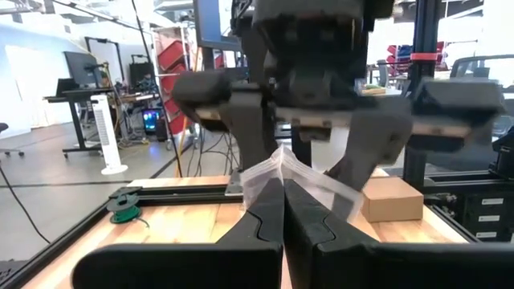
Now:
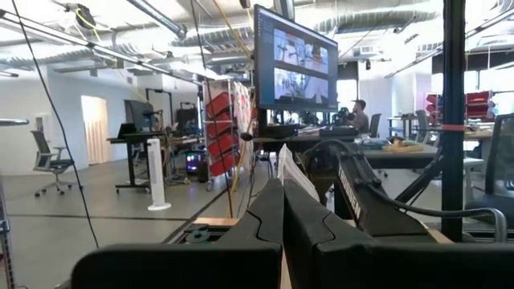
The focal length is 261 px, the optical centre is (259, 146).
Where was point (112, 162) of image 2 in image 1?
[59, 125]
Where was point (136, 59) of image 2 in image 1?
[69, 1]
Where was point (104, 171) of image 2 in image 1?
[50, 135]
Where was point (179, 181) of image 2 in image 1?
[136, 142]
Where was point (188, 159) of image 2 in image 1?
[145, 117]
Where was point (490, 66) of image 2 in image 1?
[447, 15]
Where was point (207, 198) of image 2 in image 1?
[167, 158]
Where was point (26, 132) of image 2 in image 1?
out of view
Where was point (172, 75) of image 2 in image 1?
[117, 23]
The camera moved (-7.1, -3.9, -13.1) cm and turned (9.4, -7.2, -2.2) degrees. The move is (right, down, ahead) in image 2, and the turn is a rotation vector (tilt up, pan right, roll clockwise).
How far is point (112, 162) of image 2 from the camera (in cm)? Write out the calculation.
Match in image 1: (59, 125)
Lens distortion: small
Without the rotation = (59, 125) rotated by (-9.4, 7.2, 2.2) degrees = (107, 161)
Parallax in x = 107 − 112 = -5 px, too small to triangulate
Depth ≈ 558.9 cm
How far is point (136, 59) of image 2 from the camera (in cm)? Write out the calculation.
Match in image 1: (69, 1)
Lens distortion: small
Without the rotation = (69, 1) rotated by (-9.4, 7.2, 2.2) degrees = (130, 55)
Parallax in x = 130 − 136 = -6 px, too small to triangulate
Depth ≈ 496.8 cm
